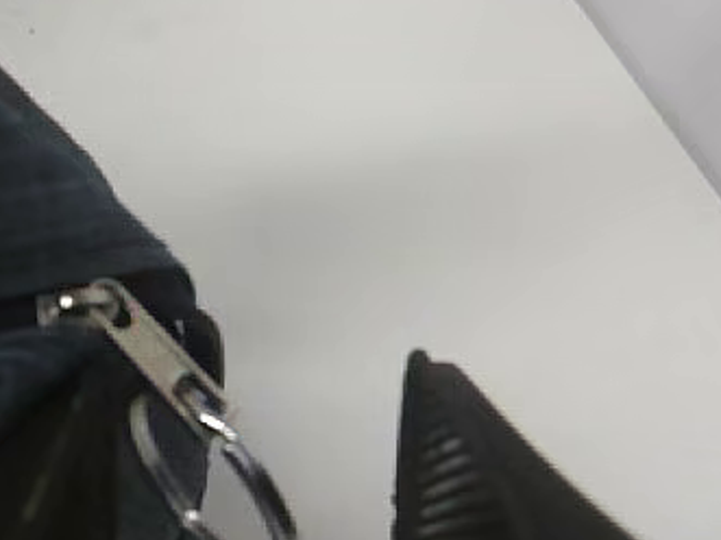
The distance from the camera to the spot at pixel (284, 31) is four hundred ten millimetres.
The estimated distance from the spot at pixel (678, 242) to the spot at pixel (373, 190) is one hundred eleven millimetres.
The depth of the spot at pixel (92, 20) is three hundred ninety millimetres.
